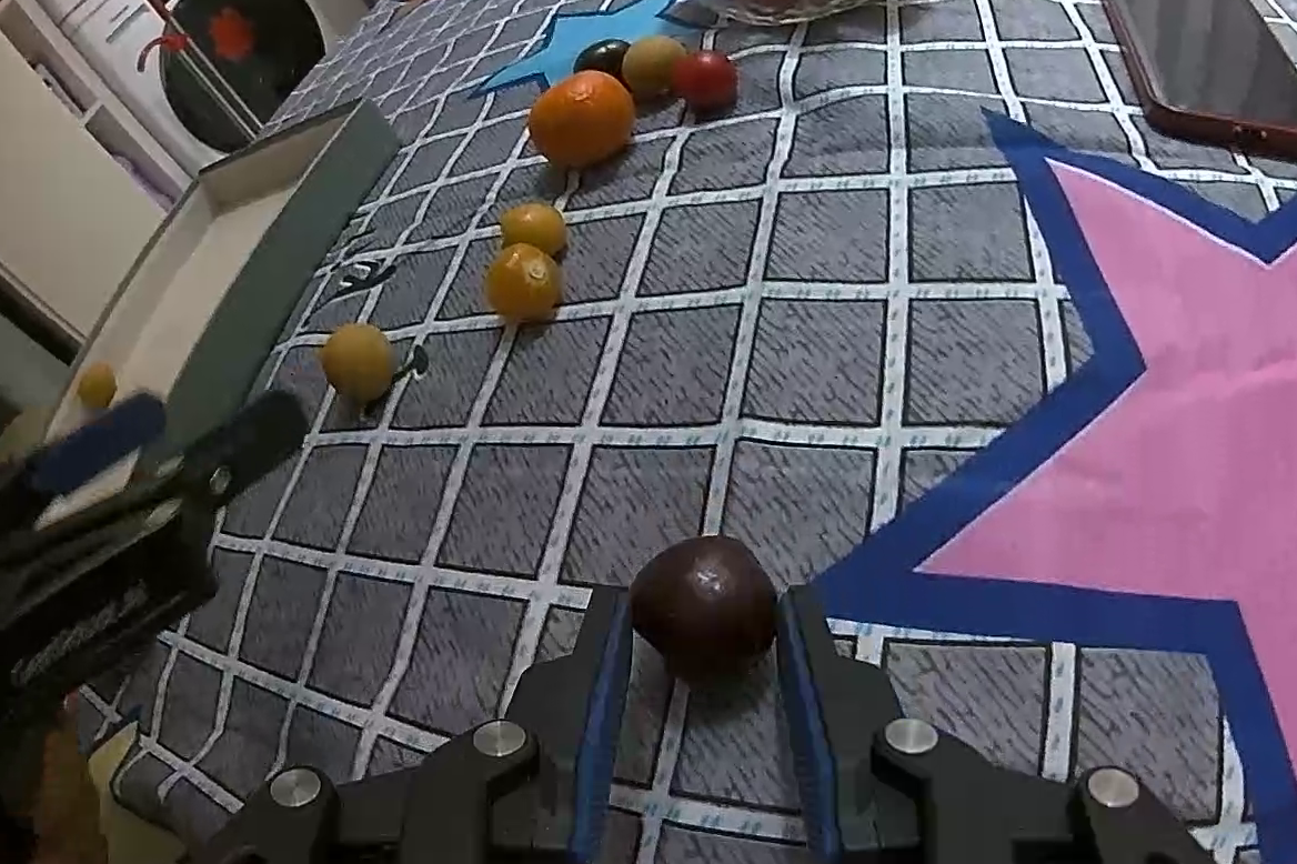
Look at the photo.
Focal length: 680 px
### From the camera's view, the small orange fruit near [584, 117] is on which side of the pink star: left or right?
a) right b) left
b) left

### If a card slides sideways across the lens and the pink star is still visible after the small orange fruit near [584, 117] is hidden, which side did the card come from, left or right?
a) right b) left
b) left

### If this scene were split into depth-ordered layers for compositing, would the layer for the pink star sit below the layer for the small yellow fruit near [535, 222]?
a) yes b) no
b) no

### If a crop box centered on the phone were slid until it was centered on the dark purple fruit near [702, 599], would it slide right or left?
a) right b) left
b) left

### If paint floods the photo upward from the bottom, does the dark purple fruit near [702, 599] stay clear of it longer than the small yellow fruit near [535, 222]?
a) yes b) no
b) no

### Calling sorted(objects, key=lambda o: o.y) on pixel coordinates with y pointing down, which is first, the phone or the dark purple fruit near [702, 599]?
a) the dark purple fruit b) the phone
b) the phone

